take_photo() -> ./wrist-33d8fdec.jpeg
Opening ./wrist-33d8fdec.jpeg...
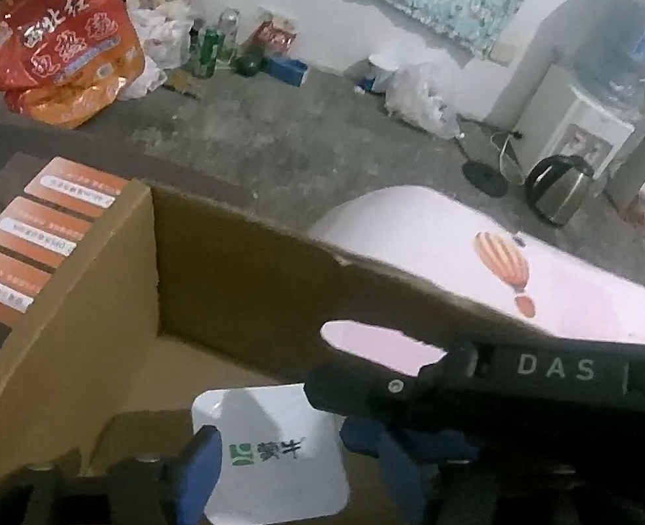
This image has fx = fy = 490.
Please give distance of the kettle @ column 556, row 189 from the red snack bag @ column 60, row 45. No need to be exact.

Around 139cm.

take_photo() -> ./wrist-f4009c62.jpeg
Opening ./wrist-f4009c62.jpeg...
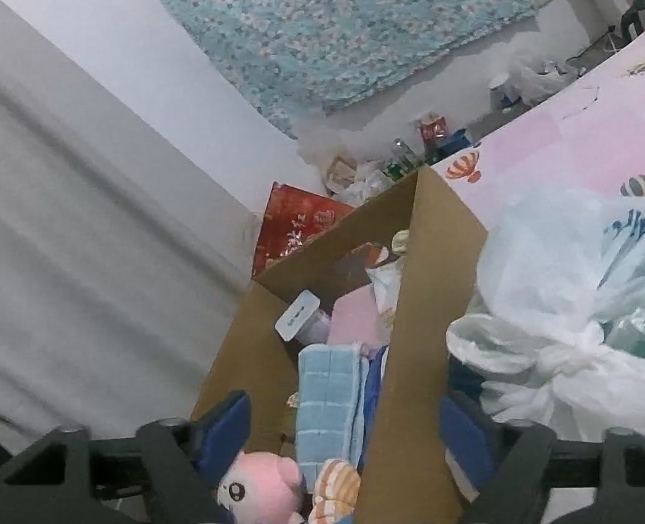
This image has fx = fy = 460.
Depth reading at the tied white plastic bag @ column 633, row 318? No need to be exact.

Around 18cm.

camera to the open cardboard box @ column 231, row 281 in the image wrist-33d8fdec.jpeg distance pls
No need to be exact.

Around 24cm.

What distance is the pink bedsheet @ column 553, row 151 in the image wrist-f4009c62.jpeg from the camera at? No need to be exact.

Around 52cm.

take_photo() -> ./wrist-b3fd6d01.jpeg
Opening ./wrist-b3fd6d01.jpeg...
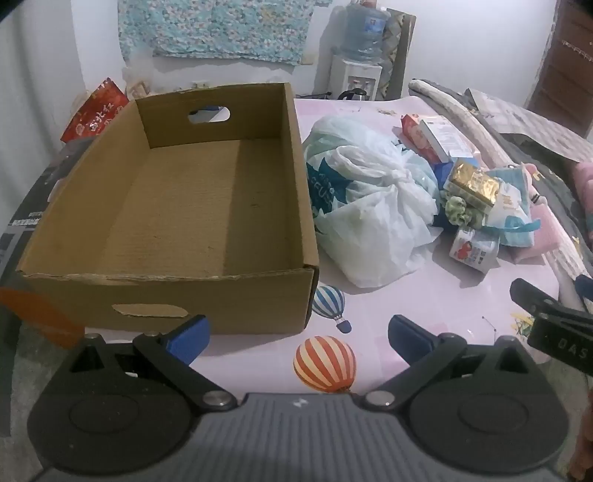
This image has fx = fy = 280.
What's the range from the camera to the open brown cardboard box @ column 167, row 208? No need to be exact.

Around 37cm.

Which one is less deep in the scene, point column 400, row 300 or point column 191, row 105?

Point column 400, row 300.

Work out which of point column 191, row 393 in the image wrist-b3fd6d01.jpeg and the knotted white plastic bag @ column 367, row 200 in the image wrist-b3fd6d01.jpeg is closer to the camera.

Point column 191, row 393 in the image wrist-b3fd6d01.jpeg.

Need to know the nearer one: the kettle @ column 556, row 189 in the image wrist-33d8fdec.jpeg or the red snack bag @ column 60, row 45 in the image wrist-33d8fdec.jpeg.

The red snack bag.

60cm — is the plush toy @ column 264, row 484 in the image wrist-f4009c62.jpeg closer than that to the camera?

Yes.

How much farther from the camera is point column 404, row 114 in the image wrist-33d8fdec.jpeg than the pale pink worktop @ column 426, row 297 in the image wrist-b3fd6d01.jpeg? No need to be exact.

117cm.

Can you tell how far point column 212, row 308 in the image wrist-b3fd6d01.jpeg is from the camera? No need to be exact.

Around 21cm.

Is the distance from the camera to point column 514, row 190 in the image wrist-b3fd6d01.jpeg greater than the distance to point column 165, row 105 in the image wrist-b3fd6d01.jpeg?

No.

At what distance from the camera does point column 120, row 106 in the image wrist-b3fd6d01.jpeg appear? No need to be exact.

Around 107cm.

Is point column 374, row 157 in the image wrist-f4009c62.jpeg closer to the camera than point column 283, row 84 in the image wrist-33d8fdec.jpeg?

No.

